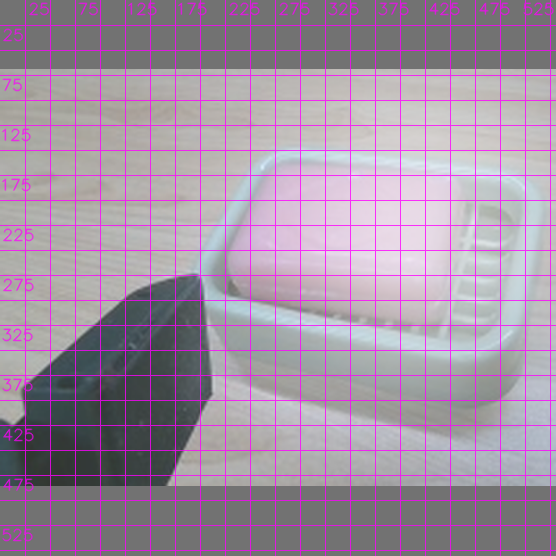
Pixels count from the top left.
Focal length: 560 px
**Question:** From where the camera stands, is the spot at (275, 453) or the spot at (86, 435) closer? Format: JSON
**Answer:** {"result": "spot at (86, 435)"}

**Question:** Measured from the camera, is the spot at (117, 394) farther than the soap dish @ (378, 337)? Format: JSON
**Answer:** {"result": false}

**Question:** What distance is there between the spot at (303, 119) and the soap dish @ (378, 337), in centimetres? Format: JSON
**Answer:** {"result_cm": 16.3}

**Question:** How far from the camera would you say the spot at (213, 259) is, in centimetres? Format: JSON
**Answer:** {"result_cm": 21.7}

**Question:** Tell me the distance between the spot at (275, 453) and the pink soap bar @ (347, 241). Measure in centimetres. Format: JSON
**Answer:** {"result_cm": 7.9}

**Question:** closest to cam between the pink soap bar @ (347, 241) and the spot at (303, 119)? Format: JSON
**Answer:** {"result": "pink soap bar @ (347, 241)"}

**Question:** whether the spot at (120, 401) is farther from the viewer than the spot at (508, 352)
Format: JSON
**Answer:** {"result": false}

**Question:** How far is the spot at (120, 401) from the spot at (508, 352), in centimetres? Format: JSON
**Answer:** {"result_cm": 13.2}

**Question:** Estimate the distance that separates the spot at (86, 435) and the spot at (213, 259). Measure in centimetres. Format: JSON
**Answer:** {"result_cm": 15.0}

